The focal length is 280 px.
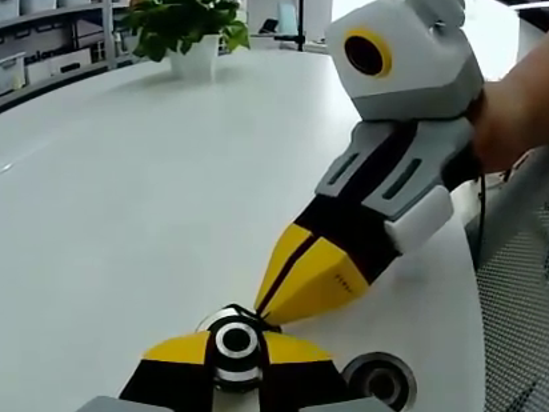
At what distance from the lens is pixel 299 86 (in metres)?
0.67

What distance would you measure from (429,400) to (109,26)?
2686 millimetres

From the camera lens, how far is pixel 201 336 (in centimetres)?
10.1

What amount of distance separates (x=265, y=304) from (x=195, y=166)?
206mm

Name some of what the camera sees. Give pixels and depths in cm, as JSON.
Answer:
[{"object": "small metal wheel", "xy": [236, 342], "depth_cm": 11.8}]

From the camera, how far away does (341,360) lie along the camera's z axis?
13.5 centimetres

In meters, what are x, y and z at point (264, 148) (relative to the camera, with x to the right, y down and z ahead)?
(-0.012, -0.070, 0.341)

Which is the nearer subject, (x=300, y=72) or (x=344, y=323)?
(x=344, y=323)

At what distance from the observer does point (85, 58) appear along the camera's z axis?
6.000ft

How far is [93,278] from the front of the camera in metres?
0.16

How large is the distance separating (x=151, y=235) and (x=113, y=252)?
1.29 inches

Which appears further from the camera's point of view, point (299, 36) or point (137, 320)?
point (299, 36)

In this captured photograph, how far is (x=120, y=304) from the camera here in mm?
149

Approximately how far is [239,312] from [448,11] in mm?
187

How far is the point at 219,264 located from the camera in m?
0.19

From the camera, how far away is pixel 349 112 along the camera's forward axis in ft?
1.66

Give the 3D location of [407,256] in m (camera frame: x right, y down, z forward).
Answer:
(0.106, 0.040, 0.205)
